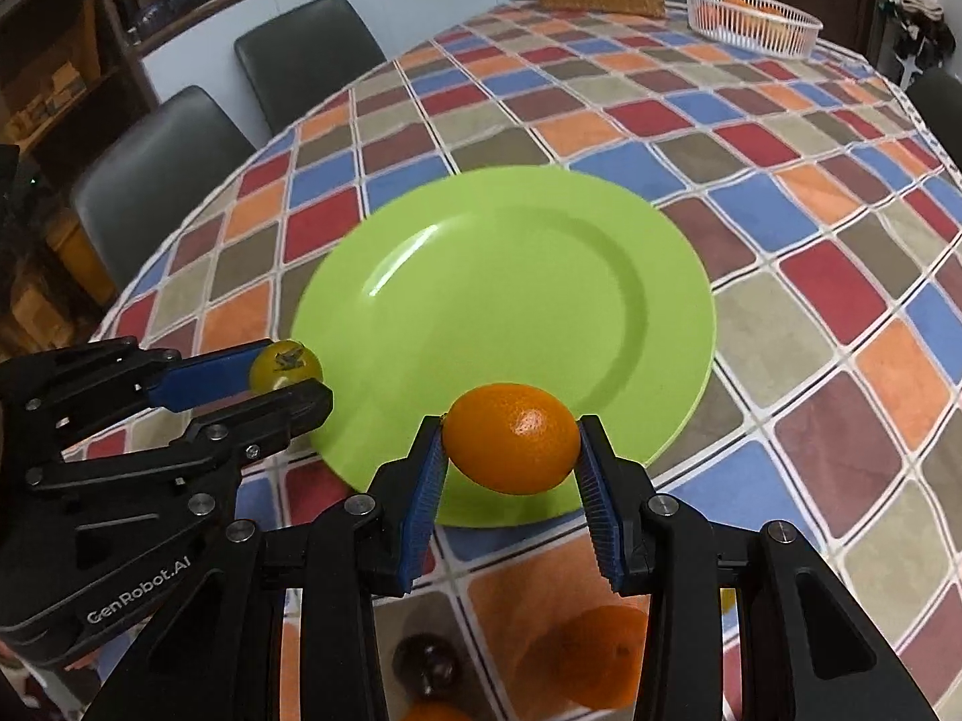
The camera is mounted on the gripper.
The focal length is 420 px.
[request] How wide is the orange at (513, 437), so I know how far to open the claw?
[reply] 3.9 centimetres
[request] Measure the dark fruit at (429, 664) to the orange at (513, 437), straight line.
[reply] 9.7 centimetres
